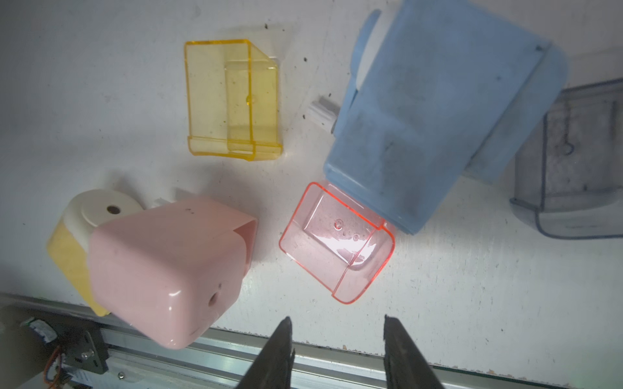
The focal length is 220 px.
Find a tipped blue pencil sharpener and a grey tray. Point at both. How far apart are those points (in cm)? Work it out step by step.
Tipped blue pencil sharpener: pixel (438, 117), depth: about 8.3 cm
Grey tray: pixel (573, 161), depth: about 11.6 cm
Difference in the image plane: about 9.0 cm
Depth difference = 11.6 - 8.3 = 3.3 cm
Total distance = sqrt(difference in the image plane^2 + depth difference^2) = sqrt(9.0^2 + 3.3^2) = 9.6 cm
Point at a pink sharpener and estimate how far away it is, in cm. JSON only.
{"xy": [169, 269], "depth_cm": 11.4}
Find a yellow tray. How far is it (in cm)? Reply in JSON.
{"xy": [232, 97], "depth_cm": 15.5}
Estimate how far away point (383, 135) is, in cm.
8.9
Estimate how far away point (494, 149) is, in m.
0.08
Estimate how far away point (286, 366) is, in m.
0.08
